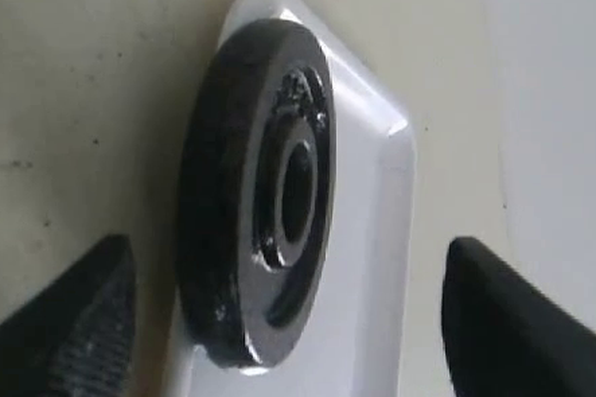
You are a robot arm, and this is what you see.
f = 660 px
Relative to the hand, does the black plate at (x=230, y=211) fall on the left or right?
left
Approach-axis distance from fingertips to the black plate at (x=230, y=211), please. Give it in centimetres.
2.0
